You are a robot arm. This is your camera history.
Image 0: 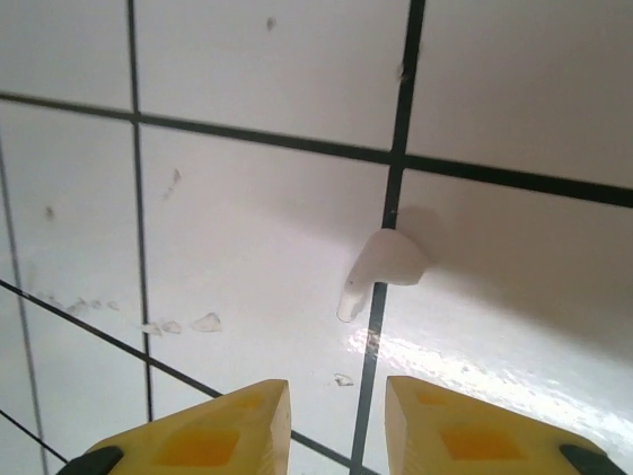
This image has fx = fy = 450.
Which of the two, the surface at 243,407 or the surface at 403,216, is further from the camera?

the surface at 403,216

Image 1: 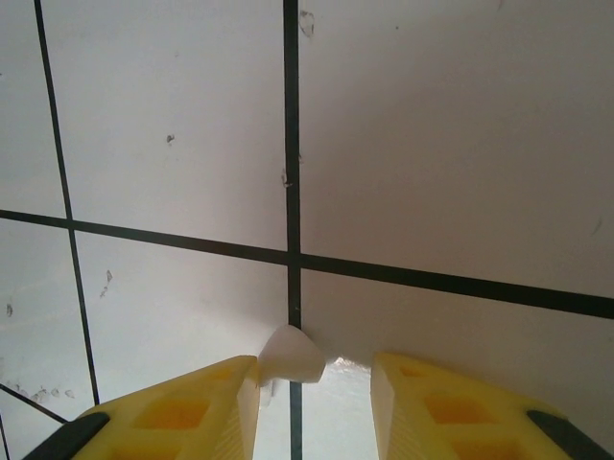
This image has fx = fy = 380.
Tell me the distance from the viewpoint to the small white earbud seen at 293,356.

Close to 0.100 m.

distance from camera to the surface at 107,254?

The surface at 107,254 sits about 0.137 m away.

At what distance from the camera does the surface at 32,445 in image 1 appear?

Approximately 0.205 m.

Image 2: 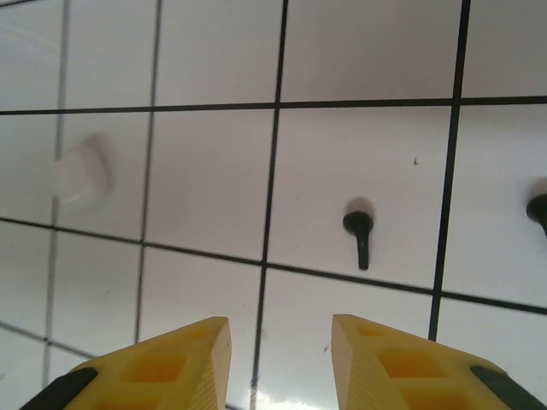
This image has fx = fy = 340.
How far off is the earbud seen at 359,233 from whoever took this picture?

Estimated at 0.185 m.

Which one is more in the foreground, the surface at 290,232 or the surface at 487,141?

The surface at 487,141, it seems.

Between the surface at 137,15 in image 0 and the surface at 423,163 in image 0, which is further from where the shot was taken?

The more distant is the surface at 137,15 in image 0.

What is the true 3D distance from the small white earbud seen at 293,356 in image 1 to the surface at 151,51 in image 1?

Best guess: 0.095 m.

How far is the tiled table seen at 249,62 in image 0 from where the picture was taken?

Approximately 0.129 m.

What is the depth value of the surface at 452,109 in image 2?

Around 0.173 m.

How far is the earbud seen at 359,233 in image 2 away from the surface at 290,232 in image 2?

I'd say 0.043 m.

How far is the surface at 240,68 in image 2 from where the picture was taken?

About 0.220 m from the camera.

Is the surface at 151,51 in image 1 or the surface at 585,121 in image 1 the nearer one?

The surface at 585,121 in image 1 is in front.

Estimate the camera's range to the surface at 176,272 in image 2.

0.240 m from the camera.

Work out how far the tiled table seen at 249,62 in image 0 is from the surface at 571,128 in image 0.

Best guess: 0.086 m.

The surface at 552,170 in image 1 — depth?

I'd say 0.068 m.

